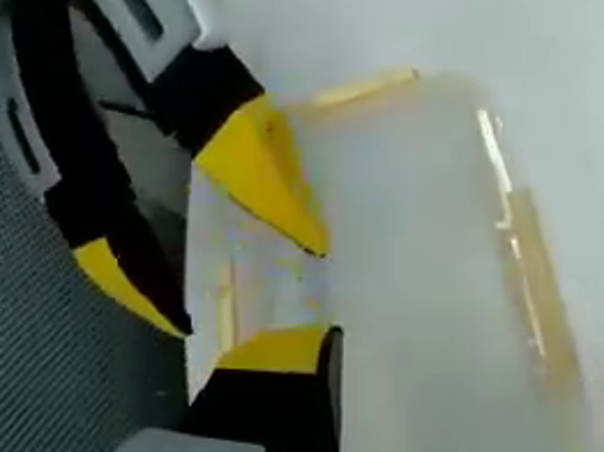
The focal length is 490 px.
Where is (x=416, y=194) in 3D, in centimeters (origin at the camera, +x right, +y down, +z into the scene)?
(5.5, -1.5, 23.3)

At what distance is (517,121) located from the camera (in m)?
0.21

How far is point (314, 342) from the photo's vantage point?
0.11 metres

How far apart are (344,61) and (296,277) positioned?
5.23 inches

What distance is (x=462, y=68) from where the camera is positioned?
24.1 centimetres

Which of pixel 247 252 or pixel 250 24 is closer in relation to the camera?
pixel 247 252

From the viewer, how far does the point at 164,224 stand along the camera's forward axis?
1.050 feet

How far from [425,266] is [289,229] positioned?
0.10 metres

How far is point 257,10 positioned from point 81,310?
9.70 inches

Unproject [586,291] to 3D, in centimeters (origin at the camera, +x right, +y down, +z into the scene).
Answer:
(11.5, 3.2, 17.9)

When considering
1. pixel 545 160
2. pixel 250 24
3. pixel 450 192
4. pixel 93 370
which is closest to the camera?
pixel 545 160

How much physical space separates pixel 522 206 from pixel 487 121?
49 millimetres

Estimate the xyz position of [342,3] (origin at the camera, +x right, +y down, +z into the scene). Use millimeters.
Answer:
(22, -148, 304)

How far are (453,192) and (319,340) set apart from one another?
0.14m

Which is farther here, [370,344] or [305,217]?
[370,344]

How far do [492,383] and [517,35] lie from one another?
181 millimetres

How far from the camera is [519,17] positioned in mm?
232

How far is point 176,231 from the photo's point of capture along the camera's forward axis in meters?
0.32

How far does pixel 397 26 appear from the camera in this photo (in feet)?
0.90

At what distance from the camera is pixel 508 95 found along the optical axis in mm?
222

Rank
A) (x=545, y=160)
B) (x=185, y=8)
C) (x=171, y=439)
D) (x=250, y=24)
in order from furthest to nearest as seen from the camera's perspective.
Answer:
(x=250, y=24) > (x=545, y=160) > (x=185, y=8) > (x=171, y=439)

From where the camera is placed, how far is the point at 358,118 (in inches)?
10.42
